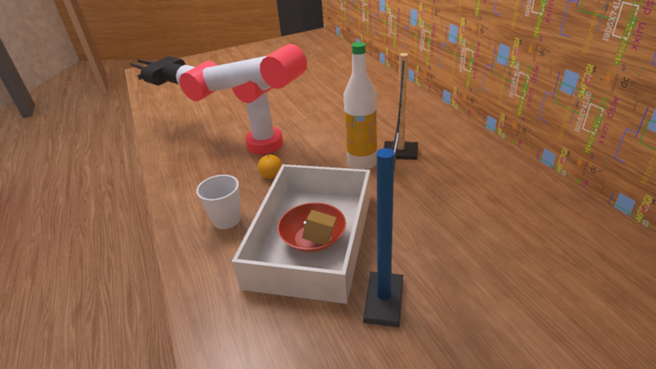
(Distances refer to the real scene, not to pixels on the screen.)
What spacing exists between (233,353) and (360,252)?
0.300 metres

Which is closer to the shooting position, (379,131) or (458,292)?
(458,292)

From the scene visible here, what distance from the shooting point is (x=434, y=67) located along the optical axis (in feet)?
4.349

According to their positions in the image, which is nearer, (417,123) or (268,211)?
(268,211)

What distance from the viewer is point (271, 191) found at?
2.957ft

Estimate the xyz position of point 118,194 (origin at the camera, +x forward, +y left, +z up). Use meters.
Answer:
(2.350, 1.139, -0.054)

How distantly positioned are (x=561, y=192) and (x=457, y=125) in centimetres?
35.5

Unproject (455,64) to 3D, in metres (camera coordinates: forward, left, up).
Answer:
(1.231, -0.363, 0.344)

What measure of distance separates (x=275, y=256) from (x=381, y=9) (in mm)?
1041

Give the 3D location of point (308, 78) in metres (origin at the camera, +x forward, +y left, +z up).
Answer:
(1.549, 0.070, 0.380)

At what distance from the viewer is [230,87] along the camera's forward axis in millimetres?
1075

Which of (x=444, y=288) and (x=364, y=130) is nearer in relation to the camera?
(x=444, y=288)

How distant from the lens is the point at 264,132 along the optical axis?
1142mm

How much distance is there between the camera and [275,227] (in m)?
0.918

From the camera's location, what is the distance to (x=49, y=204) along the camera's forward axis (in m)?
2.320

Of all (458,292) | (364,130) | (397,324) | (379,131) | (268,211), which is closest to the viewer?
(397,324)

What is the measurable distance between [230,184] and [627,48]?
0.806 metres

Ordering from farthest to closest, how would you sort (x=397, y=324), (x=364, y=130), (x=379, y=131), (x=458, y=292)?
(x=379, y=131) > (x=364, y=130) > (x=458, y=292) > (x=397, y=324)

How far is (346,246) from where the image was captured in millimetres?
858

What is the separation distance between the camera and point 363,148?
1.033m

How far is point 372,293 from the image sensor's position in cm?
74.5

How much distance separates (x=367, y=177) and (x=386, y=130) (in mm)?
339

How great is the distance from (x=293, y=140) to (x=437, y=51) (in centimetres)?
51.2
